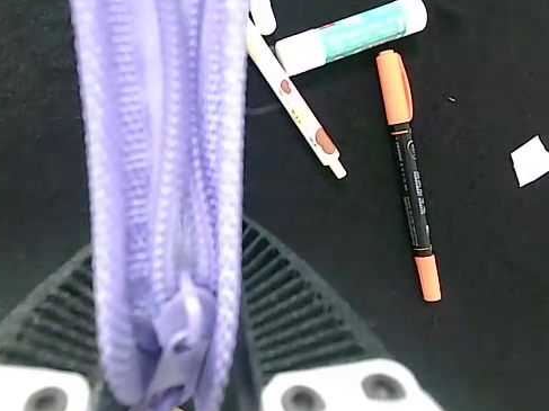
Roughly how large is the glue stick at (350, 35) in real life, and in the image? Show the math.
True size ≈ 8.1 cm
Edge pixels: (280, 60), (425, 9)
Apparent size = √((425 - 280)² + (60 - 9)²) = 154 px
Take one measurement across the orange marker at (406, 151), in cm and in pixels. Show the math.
True size ≈ 13.8 cm
Edge pixels: (388, 51), (434, 300)
Apparent size = √((434 - 388)² + (300 - 51)²) = 253 px
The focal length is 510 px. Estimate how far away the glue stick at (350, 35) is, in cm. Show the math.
Distance from the camera = focal length × true size / apparent size = 510 × 8.1 / 154 = 26.8 cm
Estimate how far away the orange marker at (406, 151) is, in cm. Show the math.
Distance from the camera = focal length × true size / apparent size = 510 × 13.8 / 253 = 27.8 cm
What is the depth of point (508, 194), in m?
0.290
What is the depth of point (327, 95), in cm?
27.9
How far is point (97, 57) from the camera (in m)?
0.088
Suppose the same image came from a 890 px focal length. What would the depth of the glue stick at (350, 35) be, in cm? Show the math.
Distance from the camera = focal length × true size / apparent size = 890 × 8.1 / 154 = 46.8 cm
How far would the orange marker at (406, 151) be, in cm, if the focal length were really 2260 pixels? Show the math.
Distance from the camera = focal length × true size / apparent size = 2260 × 13.8 / 253 = 123.3 cm
